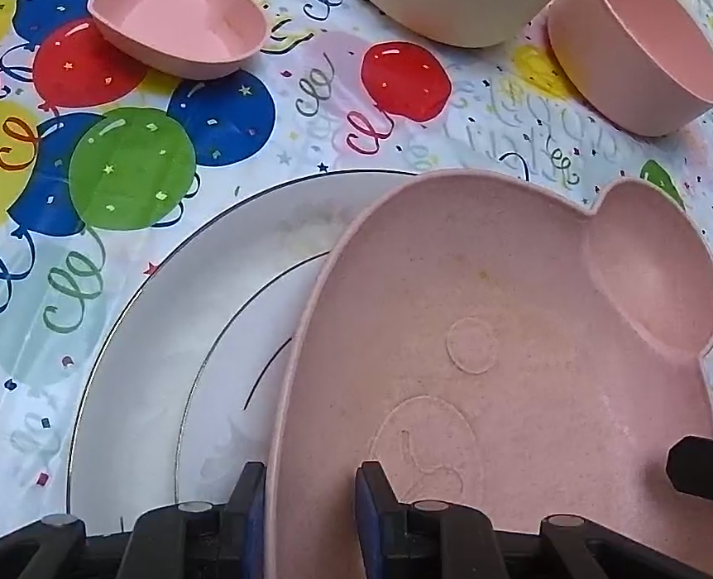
Estimate the distance from the camera to the surface at (523, 448).
Answer: Estimated at 19.1 centimeters.
Give the depth of the surface at (254, 389) relative to the camera.
Answer: The surface at (254, 389) sits about 16.7 centimeters away.
depth from camera for the surface at (513, 478)
Answer: Roughly 18.6 centimeters from the viewpoint.
Checking: how far is the surface at (623, 462) from my camera right now?
Answer: Approximately 20.1 centimeters.
